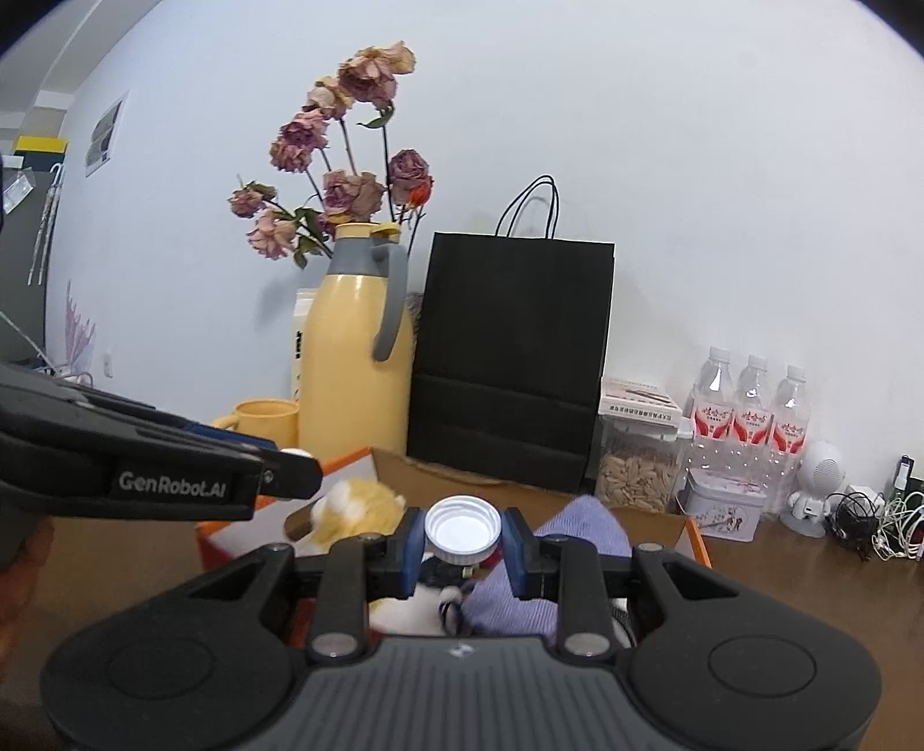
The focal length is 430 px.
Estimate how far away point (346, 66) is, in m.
0.327
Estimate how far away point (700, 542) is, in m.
0.293
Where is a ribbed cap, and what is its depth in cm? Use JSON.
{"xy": [464, 529], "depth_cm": 14.5}
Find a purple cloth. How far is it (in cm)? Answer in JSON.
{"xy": [584, 520], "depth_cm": 28.2}
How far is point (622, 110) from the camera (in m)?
0.511
